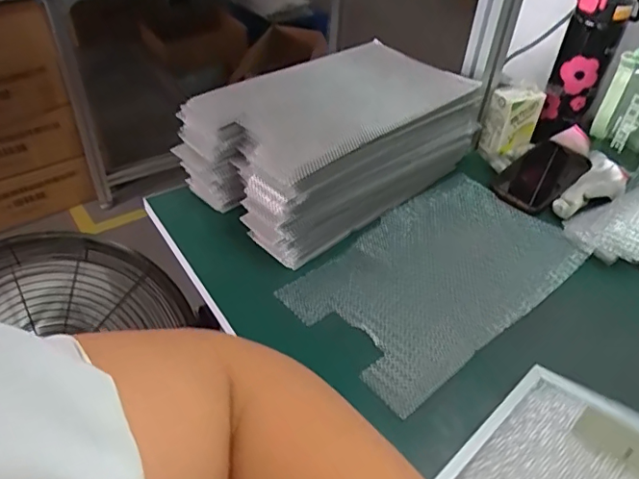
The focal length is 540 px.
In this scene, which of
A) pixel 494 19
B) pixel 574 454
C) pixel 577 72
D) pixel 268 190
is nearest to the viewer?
pixel 574 454

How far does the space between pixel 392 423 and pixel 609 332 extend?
0.884 feet

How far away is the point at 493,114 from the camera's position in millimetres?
805

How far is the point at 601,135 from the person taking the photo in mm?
794

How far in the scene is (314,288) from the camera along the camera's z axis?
0.609 meters

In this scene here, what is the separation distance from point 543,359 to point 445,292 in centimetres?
11.8

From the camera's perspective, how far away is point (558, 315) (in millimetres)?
575

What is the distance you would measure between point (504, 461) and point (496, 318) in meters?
0.149

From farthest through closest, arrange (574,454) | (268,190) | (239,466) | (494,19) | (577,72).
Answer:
(577,72)
(494,19)
(268,190)
(574,454)
(239,466)

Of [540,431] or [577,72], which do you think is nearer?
[540,431]

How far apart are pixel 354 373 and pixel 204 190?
31.4 centimetres

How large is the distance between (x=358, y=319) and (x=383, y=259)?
0.299 feet

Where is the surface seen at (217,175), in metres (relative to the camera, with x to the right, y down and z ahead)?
(-0.128, -0.081, 0.678)

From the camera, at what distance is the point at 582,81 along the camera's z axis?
792 millimetres

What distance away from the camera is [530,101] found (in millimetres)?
777

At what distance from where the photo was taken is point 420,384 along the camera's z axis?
0.515 meters

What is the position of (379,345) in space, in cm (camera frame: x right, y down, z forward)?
(6.2, 10.9, 55.2)

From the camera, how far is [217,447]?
0.257 metres

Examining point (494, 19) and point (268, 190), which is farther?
point (494, 19)

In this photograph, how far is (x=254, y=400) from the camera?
26.9cm

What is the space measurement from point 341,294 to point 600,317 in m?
0.284

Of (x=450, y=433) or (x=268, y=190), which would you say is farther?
(x=268, y=190)

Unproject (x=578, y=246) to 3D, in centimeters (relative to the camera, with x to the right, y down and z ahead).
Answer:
(30.5, 0.8, 63.2)
